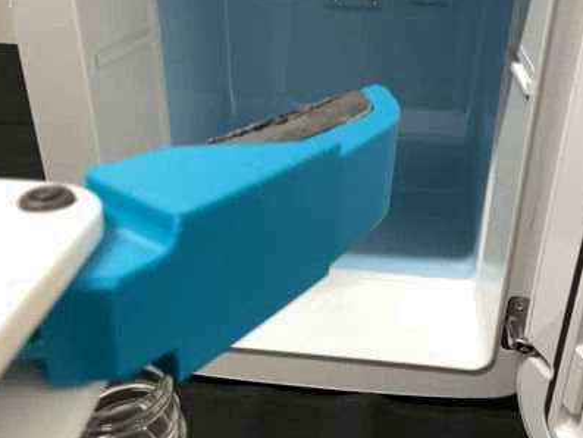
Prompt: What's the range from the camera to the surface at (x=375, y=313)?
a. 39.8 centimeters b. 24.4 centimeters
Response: a.

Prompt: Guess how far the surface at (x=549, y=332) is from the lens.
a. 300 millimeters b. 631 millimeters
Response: a.

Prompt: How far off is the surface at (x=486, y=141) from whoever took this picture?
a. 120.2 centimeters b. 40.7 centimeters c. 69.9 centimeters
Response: b.

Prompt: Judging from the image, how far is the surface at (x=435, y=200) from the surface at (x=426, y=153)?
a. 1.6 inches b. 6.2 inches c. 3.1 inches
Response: a.

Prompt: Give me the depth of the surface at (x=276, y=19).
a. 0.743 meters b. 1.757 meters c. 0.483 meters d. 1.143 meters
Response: c.

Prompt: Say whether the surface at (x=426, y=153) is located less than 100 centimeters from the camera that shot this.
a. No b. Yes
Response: b.

